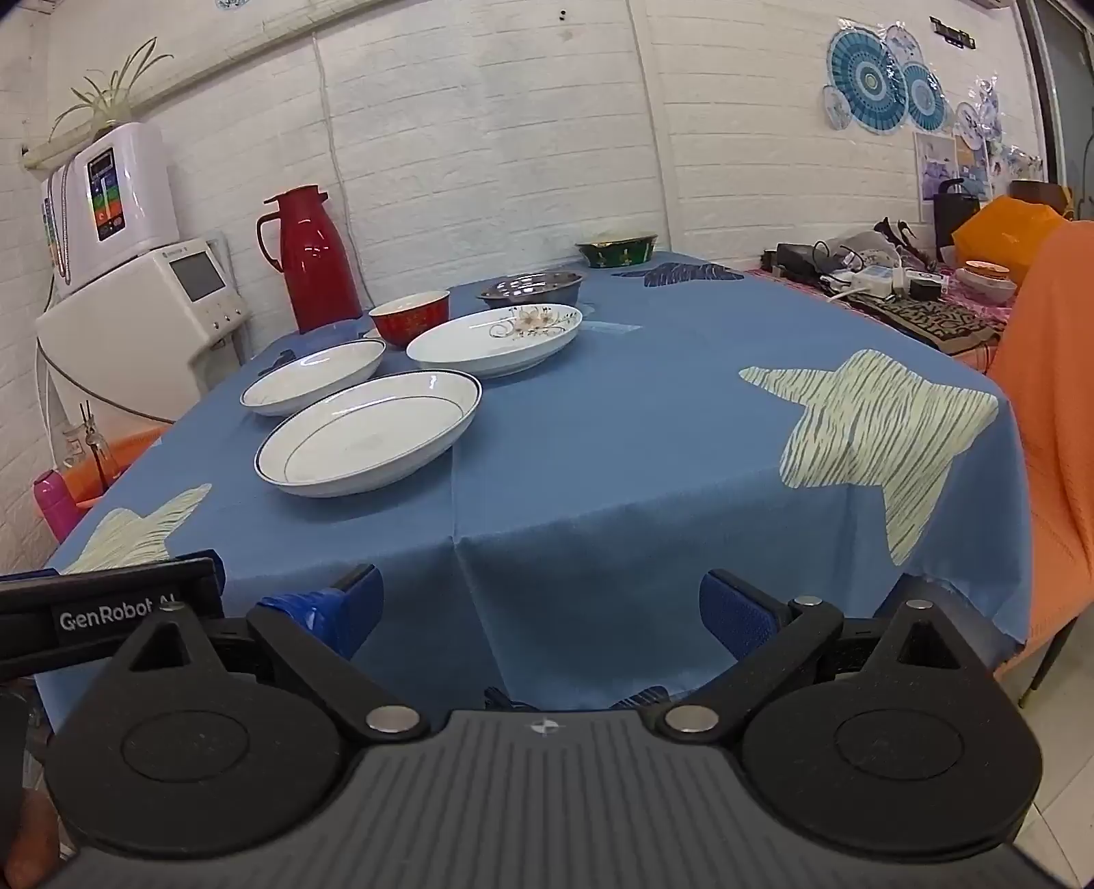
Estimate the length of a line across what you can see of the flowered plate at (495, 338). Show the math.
Physical size ~ 17.2 cm
Edge pixels: (414, 361), (581, 325)
Size in pixels = sqrt((581 - 414)**2 + (361 - 325)**2) = 171 px
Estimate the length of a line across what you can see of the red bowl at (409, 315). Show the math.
Physical size ~ 9.5 cm
Edge pixels: (378, 332), (448, 305)
Size in pixels = sqrt((448 - 378)**2 + (332 - 305)**2) = 75 px
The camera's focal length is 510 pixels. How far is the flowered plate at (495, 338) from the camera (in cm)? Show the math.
Distance = focal length * physical size / size in pixels = 510 * 17.2 / 171 = 51.3 cm
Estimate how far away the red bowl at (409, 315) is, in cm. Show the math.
Distance = focal length * physical size / size in pixels = 510 * 9.5 / 75 = 64.6 cm
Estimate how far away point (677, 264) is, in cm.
86.4
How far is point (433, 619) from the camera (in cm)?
27.0
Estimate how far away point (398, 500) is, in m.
0.305
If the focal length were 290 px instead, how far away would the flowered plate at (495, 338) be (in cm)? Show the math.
Distance = focal length * physical size / size in pixels = 290 * 17.2 / 171 = 29.2 cm
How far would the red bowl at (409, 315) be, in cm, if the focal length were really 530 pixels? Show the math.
Distance = focal length * physical size / size in pixels = 530 * 9.5 / 75 = 67.1 cm
